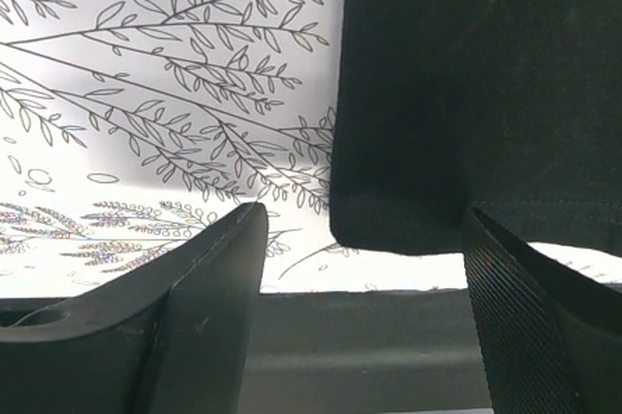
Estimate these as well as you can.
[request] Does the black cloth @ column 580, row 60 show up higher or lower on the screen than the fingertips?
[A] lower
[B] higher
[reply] [B] higher
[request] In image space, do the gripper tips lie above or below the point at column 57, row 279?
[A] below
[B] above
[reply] [B] above
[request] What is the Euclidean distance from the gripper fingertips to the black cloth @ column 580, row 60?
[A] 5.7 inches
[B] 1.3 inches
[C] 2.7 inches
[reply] [C] 2.7 inches
